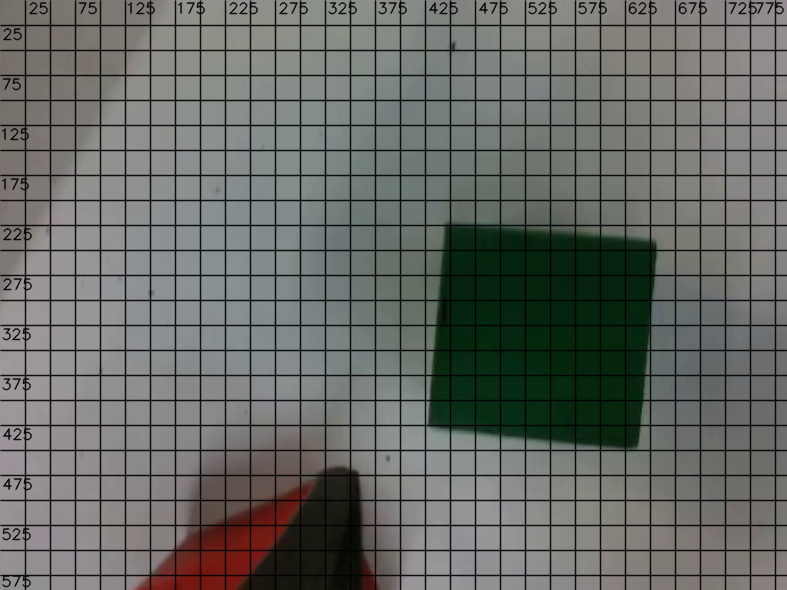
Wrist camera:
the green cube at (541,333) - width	1.9 inches
